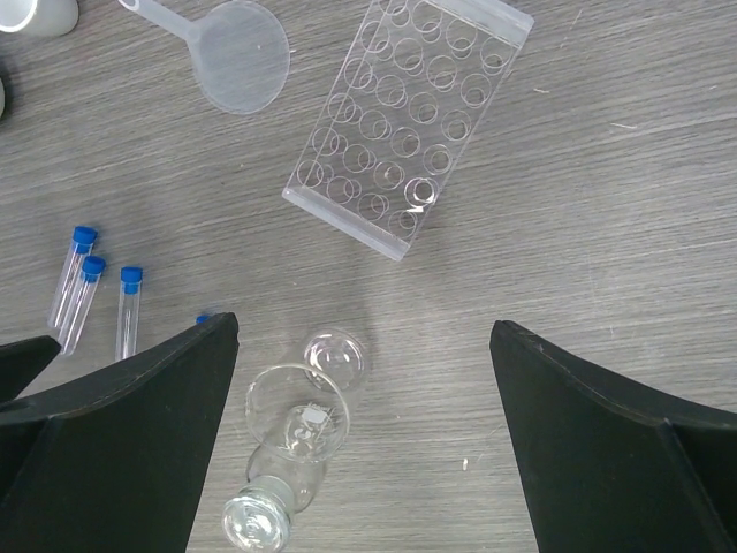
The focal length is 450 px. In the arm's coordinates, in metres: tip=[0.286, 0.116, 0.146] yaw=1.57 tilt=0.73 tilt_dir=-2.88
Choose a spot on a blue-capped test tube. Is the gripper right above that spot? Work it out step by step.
Blue-capped test tube: at (83, 236)
Going straight down, the gripper lands at: (413, 268)
Error right in the image ~ -0.226 m
Error up in the image ~ 0.014 m
Image right, in the arm's axes = (cos(yaw), sin(yaw)) = (cos(1.57), sin(1.57)) = (0.001, 1.000)
Image up, in the arm's axes = (-sin(yaw), cos(yaw)) = (-1.000, 0.001)
Move = error right * image right + error up * image up = -0.226 * (0.001, 1.000) + 0.014 * (-1.000, 0.001) = (-0.014, -0.226) m
Target = tip + move = (0.286, 0.116) + (-0.014, -0.226) = (0.272, -0.110) m
Length of the move = sqrt((-0.014)**2 + (-0.226)**2) = 0.226 m
Lined up (within 0.02 m)? 0.226 >= 0.02, so no
